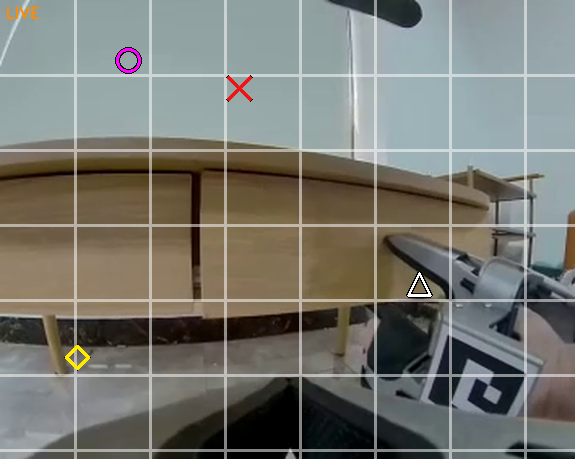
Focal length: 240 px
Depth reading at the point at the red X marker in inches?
The distance from the camera to the point at the red X marker is 39.5 in.
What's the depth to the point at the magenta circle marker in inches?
The z-distance from the camera to the point at the magenta circle marker is 32.7 in.
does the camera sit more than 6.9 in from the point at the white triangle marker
yes
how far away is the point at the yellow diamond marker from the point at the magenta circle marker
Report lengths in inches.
The point at the magenta circle marker and the point at the yellow diamond marker are 44.8 in apart.
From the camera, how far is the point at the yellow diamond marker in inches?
The range from the camera to the point at the yellow diamond marker is 21.3 in.
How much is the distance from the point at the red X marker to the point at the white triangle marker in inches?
The distance from the point at the red X marker to the point at the white triangle marker is 42.2 in.
